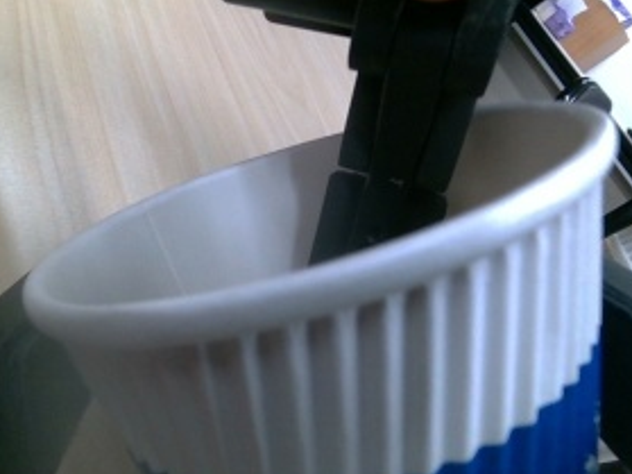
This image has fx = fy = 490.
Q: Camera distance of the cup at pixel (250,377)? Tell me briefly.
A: It's 1.8 in away.
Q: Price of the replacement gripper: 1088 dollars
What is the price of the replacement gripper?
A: 1088 dollars
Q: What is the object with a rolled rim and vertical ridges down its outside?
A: It looks like a ribbed paper cup.
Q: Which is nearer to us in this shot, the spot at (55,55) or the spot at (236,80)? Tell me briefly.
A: The spot at (55,55) is closest.
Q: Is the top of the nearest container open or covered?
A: The top of the container is open, with no lid on it.
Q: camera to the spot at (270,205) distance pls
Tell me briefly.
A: It's roughly 4.2 in from the lens.
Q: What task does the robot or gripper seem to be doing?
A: It seems to be reaching into a cup with a black finger, perhaps to grasp it or to place or pick up something inside.
